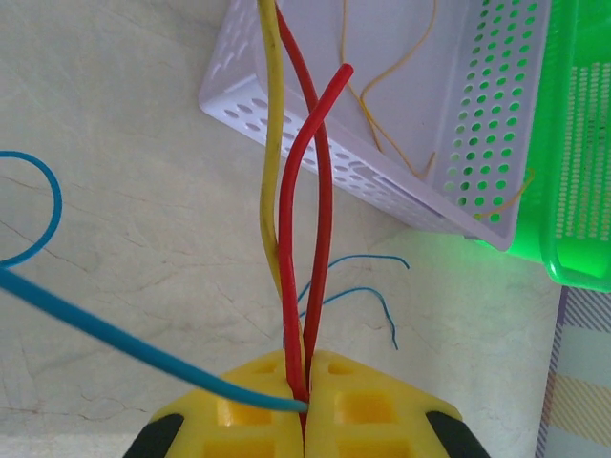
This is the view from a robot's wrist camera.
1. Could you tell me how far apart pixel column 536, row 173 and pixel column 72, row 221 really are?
13.6 inches
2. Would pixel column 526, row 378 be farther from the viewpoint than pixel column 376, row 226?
yep
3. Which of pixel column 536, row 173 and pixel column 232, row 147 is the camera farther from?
pixel column 536, row 173
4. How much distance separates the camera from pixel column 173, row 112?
8.2 inches
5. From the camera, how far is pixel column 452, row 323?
15.8 inches
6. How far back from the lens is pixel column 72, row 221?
7.1 inches
